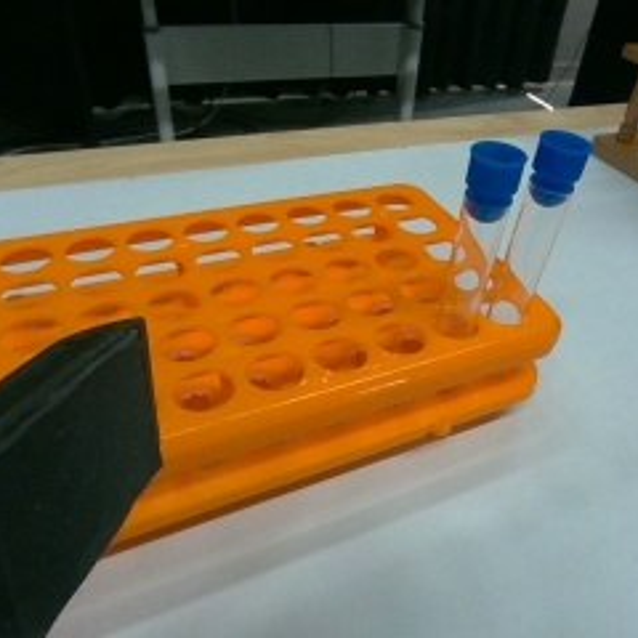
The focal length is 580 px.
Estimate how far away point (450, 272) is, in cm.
19.4
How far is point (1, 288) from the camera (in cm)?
20.2
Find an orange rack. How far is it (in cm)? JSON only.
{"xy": [309, 378], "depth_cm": 18.1}
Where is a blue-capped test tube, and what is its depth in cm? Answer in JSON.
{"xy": [498, 160], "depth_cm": 16.1}
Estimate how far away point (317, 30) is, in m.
1.620
